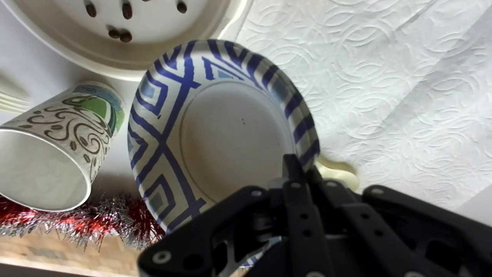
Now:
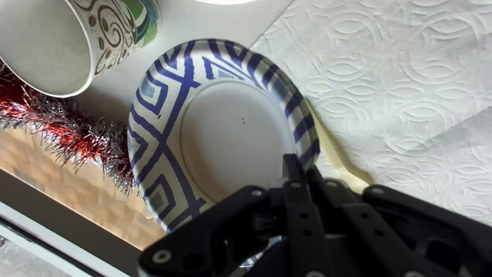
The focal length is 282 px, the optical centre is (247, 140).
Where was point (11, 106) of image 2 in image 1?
[20, 216]
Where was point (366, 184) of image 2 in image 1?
[347, 173]
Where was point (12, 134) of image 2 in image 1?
hidden
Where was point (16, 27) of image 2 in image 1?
[8, 166]
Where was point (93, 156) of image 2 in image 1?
[108, 231]
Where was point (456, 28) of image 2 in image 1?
[367, 33]
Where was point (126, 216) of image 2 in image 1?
hidden
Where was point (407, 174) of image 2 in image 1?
[376, 153]
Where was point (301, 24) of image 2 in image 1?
hidden
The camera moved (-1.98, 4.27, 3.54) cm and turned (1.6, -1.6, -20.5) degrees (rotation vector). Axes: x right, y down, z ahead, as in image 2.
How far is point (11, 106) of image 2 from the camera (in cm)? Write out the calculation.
In image 1: (20, 216)
Lens distortion: small
Without the rotation = (20, 216) rotated by (-1.6, 1.6, 20.5) degrees = (19, 141)
Disparity in y = 141 - 106 = 35 px
Pixels from centre = 141 - 140 = 1 px
Depth = (focal length · move down - pixels from centre · move ahead) / disparity = (282 · 4.27 - 1 · 3.54) / 35 = (1204.14 - 3.54) / 35 = 1200.6 / 35 = 34.3 cm
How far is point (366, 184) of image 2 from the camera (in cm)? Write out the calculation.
In image 1: (347, 173)
Lens distortion: small
Without the rotation = (347, 173) rotated by (-1.6, 1.6, 20.5) degrees = (337, 216)
Disparity in y = 216 - 184 = 32 px
Pixels from centre = 216 - 140 = 76 px
Depth = (focal length · move down - pixels from centre · move ahead) / disparity = (282 · 4.27 - 76 · 3.54) / 32 = (1204.14 - 269.04) / 32 = 935.1 / 32 = 29.2 cm
